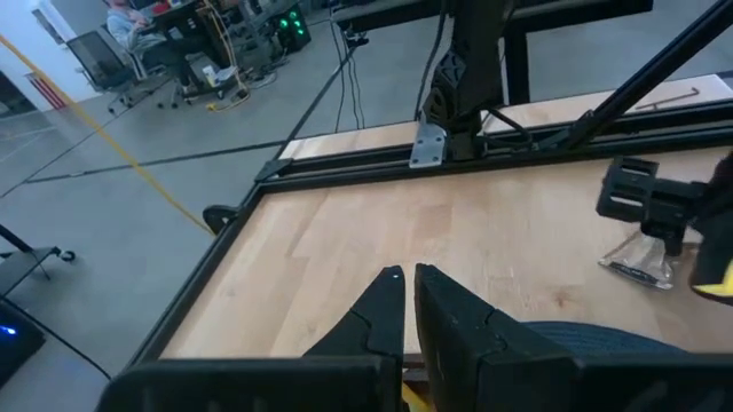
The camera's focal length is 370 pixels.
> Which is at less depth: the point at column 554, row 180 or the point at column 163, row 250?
the point at column 554, row 180
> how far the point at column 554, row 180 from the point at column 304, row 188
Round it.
39 centimeters
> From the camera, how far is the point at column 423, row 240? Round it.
47 centimeters
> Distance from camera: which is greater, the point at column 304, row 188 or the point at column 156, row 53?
the point at column 156, row 53
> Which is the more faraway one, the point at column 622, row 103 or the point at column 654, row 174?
the point at column 622, row 103
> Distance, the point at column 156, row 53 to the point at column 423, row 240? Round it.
496 centimeters
